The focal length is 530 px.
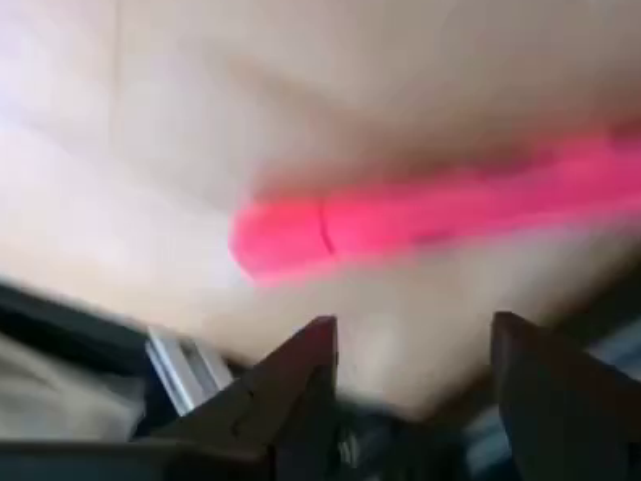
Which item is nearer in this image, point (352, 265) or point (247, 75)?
point (247, 75)

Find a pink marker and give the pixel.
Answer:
(535, 186)

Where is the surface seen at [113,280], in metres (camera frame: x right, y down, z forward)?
(-0.083, 0.016, 0.218)

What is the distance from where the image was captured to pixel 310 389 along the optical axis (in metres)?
0.076

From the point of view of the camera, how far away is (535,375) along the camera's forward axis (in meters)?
0.080

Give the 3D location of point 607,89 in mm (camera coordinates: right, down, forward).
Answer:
(61, -32, 106)

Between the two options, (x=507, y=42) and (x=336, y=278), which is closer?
(x=507, y=42)

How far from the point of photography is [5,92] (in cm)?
15.1

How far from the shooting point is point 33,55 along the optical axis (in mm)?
138

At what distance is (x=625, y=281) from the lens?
0.149 meters

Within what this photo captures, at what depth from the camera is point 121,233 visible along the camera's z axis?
19.1cm

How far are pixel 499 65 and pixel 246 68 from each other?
58mm

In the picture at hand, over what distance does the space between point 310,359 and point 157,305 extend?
0.159 metres

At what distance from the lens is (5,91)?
150 mm

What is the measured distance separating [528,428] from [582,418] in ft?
0.059

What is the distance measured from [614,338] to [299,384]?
0.125m

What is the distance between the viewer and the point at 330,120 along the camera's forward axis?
5.12 inches

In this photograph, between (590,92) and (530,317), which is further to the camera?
(530,317)
